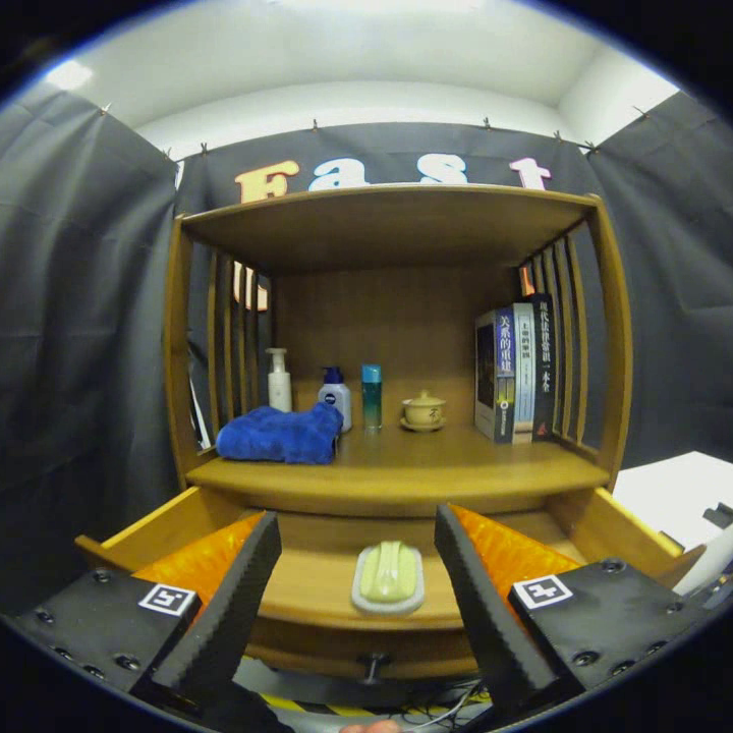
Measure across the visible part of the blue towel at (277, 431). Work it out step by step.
Real size: about 17.2 cm
Edge pixels: (221, 429), (337, 434)
Apparent size = sqrt((337 - 221)^2 + (434 - 429)^2) = 116 px
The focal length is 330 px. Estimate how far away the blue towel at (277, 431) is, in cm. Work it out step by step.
Distance from the camera = focal length * real size / apparent size = 330 * 17.2 / 116 = 48.9 cm
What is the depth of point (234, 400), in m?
0.584
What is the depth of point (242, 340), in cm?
61.7
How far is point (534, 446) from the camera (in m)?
0.471
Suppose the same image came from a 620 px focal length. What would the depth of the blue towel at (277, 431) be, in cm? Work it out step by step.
Distance from the camera = focal length * real size / apparent size = 620 * 17.2 / 116 = 91.9 cm
